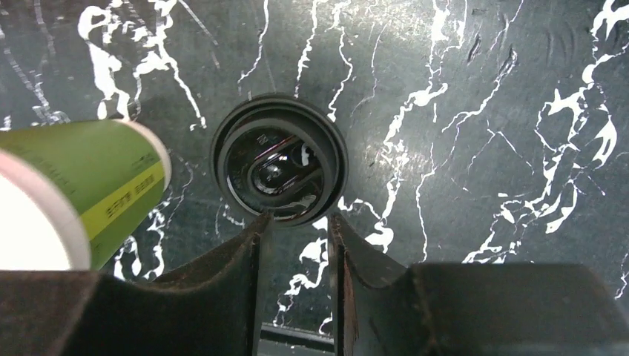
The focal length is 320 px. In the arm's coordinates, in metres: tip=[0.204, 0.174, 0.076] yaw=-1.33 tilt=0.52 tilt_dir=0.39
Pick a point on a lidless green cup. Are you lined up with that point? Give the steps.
Lidless green cup: at (86, 170)
Spot straight below the gripper: (306, 189)
Offset right in the image: about -0.089 m
Offset up in the image: about 0.026 m
Image right, in the arm's axes = (cos(yaw), sin(yaw)) = (cos(-1.33), sin(-1.33)) = (0.238, -0.971)
Image up, in the arm's axes = (-sin(yaw), cos(yaw)) = (0.971, 0.238)
Move = offset right * image right + offset up * image up = -0.089 * (0.238, -0.971) + 0.026 * (0.971, 0.238) = (0.004, 0.093) m
Target = tip + move = (0.204, 0.174) + (0.004, 0.093) = (0.208, 0.267) m
Length of the move = sqrt(0.004^2 + 0.093^2) = 0.093 m
Lined up (within 0.02 m)? 0.093 >= 0.02, so no
